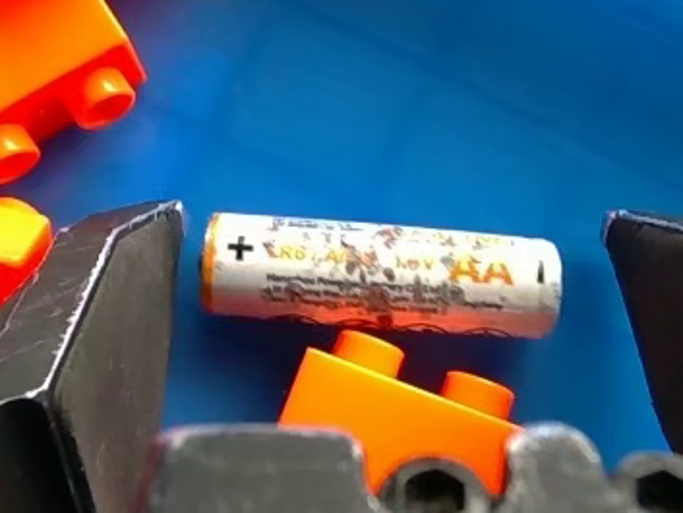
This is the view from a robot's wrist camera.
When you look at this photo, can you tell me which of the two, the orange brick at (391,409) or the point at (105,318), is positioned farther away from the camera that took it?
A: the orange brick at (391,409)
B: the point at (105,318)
A
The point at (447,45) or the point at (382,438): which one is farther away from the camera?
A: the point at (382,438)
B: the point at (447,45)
B
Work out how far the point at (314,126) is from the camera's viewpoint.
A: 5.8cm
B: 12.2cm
B
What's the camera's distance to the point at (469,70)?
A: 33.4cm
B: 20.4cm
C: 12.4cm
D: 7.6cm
C
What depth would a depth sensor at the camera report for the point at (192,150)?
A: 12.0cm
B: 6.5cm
A
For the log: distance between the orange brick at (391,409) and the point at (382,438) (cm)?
0.4cm
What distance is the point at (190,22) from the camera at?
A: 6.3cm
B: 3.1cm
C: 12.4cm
C
